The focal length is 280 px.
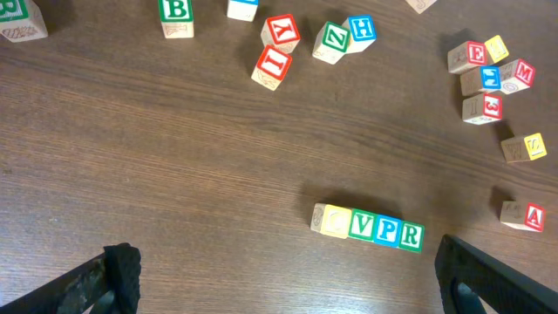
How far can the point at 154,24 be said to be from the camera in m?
0.295

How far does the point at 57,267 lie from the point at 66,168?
88 millimetres

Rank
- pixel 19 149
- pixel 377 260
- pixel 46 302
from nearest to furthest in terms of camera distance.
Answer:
pixel 46 302, pixel 19 149, pixel 377 260

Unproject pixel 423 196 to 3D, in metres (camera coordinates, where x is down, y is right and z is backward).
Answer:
(0.049, 0.180, -0.353)

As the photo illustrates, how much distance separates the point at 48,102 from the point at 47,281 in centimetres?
16.2

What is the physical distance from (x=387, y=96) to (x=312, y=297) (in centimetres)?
25.5

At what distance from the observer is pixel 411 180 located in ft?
1.153

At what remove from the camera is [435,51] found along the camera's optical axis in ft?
1.258

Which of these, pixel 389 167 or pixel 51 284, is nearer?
pixel 51 284

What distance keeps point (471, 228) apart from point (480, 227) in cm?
1.6

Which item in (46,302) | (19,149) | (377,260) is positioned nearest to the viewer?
(46,302)

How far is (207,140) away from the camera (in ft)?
0.970

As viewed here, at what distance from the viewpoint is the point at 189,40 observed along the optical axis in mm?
302

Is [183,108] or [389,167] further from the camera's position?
[389,167]

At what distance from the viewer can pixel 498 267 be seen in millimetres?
70

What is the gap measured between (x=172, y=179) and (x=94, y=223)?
79 millimetres

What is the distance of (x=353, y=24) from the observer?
1.047 ft

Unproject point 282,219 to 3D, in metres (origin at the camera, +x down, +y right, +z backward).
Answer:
(0.067, 0.004, -0.306)

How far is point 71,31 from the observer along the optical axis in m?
0.274

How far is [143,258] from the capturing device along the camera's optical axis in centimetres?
26.9

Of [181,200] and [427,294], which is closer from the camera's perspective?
[181,200]

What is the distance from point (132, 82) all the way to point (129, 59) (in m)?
0.024

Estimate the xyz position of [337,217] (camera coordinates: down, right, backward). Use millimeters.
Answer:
(61, 60, -289)
